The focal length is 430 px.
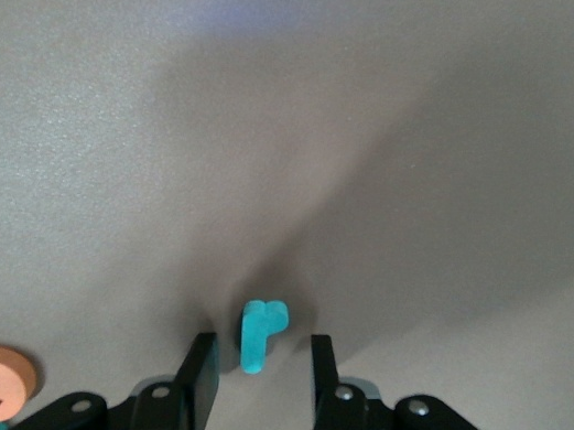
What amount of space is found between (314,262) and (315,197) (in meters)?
0.024

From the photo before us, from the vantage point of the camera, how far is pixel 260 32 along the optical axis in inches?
5.13

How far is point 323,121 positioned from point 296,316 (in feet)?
0.234

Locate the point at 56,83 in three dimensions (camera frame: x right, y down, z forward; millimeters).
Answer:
(-71, -41, 131)

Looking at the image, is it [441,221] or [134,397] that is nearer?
[134,397]

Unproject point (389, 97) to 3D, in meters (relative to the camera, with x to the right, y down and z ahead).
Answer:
(0.034, -0.038, 0.138)

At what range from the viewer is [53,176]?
139 millimetres

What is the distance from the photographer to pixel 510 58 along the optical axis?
5.39 inches

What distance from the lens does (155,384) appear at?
0.401ft

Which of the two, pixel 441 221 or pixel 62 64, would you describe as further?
pixel 441 221

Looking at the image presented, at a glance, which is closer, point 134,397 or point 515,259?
point 134,397

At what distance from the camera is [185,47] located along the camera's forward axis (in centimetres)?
13.0

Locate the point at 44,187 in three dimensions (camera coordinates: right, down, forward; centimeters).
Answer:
(-7.9, -0.9, 13.9)

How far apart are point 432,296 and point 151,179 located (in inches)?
4.31

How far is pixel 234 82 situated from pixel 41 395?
13.5 cm

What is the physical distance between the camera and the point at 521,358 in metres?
0.170

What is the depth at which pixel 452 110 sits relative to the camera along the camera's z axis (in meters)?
0.141

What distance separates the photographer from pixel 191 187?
14.3 centimetres

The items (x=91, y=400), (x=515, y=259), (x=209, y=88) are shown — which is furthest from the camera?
(x=515, y=259)

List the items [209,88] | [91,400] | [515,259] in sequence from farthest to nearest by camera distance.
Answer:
[515,259]
[209,88]
[91,400]

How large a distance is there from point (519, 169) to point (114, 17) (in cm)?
14.2

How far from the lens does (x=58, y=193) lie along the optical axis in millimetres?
140
